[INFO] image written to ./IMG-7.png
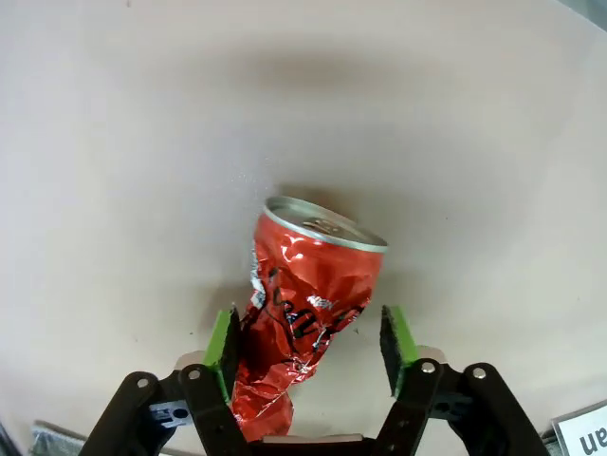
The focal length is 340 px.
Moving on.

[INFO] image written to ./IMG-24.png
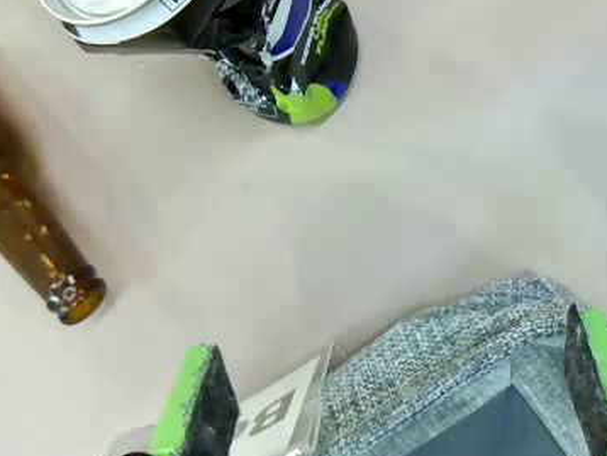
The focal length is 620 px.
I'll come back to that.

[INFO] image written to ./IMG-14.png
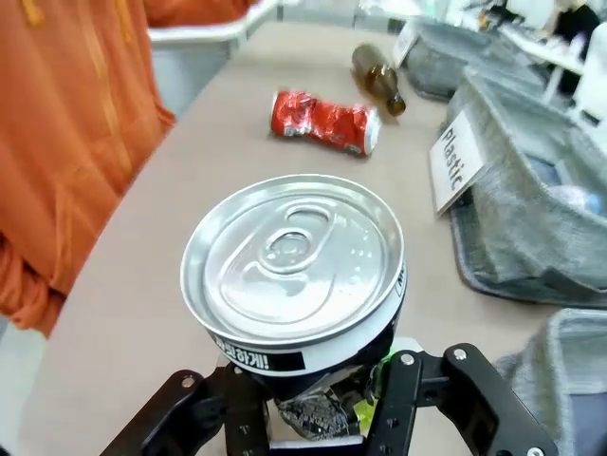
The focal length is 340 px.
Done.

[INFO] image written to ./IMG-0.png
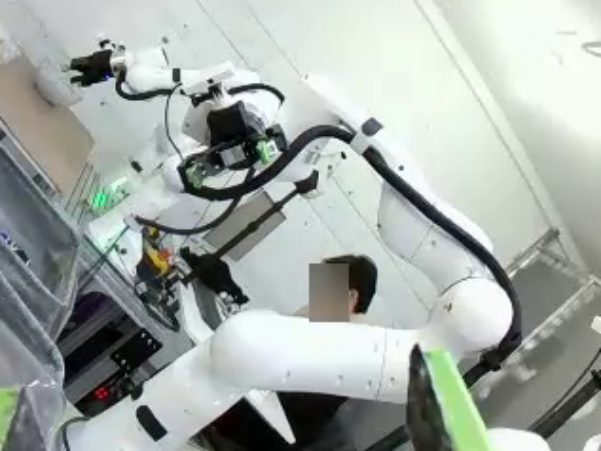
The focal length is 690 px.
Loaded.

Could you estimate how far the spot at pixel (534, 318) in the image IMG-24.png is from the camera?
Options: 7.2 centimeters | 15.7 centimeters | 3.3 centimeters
15.7 centimeters

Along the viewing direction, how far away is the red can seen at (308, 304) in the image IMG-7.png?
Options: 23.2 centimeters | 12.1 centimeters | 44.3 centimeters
12.1 centimeters

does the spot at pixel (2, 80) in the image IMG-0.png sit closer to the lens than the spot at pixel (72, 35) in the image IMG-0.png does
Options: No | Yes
Yes

